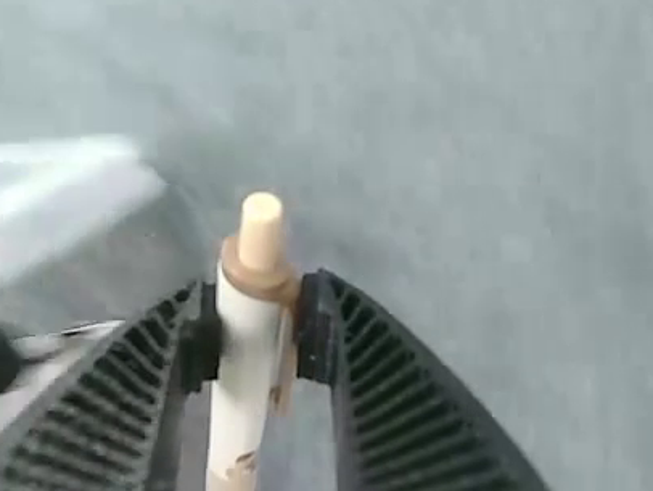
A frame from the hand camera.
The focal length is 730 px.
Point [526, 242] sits 32 cm from the camera.
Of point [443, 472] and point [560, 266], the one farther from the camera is point [560, 266].
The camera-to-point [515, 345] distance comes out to 32 cm.
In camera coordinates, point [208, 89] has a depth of 33 cm.
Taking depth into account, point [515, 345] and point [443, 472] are 23 cm apart.
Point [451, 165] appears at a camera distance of 32 cm.
